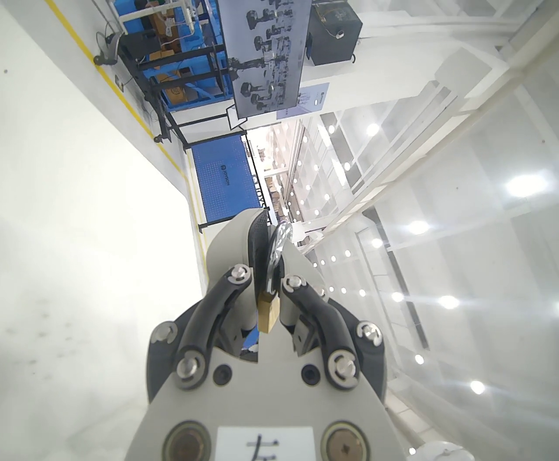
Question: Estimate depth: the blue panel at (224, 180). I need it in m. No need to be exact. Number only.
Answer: 3.46

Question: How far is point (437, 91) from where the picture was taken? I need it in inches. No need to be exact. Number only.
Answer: 150

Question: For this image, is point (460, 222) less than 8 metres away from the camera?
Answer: yes

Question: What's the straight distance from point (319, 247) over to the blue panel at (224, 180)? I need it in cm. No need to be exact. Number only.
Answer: 493

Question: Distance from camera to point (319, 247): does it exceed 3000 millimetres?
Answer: yes

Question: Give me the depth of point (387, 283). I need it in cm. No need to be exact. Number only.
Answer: 564

